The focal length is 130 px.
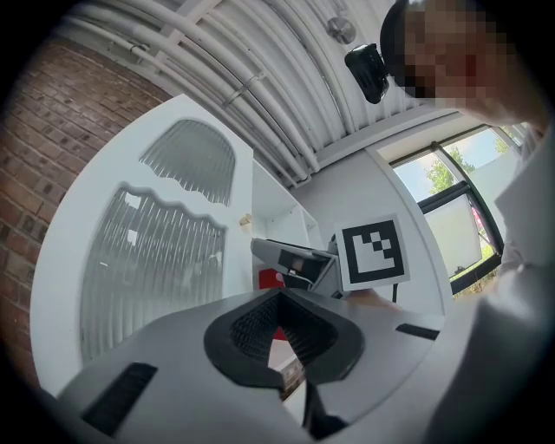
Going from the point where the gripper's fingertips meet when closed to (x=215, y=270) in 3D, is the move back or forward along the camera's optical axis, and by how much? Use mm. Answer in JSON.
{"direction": "forward", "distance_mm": 79}

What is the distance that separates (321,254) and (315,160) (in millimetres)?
1278

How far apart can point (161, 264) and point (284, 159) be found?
120.5cm

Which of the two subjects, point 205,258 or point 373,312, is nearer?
point 373,312

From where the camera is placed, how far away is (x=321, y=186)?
56.47 inches

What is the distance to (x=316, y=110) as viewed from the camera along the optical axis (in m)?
1.082

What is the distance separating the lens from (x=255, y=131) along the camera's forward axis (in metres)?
0.934

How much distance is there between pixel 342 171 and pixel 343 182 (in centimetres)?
16.1

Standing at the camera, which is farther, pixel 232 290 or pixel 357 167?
pixel 357 167

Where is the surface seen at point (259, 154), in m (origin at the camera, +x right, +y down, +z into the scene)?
(-0.165, -0.651, 1.162)

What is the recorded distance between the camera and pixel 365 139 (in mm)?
1156

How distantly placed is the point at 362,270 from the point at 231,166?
345 mm

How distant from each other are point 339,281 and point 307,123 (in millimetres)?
1587

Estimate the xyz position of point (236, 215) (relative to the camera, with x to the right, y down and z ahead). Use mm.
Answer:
(-84, -15, 265)

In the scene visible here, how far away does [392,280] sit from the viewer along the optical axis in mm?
86

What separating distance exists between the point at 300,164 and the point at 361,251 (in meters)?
1.482

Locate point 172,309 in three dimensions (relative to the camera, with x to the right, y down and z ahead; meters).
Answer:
(-0.144, 0.119, 0.131)

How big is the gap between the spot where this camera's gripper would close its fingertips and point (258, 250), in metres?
0.082

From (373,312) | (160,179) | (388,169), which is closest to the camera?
(373,312)

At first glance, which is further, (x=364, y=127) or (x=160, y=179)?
(x=364, y=127)

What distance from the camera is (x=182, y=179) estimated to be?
0.191m

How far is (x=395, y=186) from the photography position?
0.945 metres

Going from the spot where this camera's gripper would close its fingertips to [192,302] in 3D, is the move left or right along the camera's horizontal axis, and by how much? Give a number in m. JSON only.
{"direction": "left", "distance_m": 0.125}

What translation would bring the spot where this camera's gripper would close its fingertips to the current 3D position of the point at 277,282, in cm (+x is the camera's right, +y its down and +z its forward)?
(-0.4, 17.0, 35.6)

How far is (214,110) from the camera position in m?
0.710

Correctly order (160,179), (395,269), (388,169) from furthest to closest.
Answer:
1. (388,169)
2. (160,179)
3. (395,269)

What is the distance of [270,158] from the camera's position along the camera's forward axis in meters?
1.134
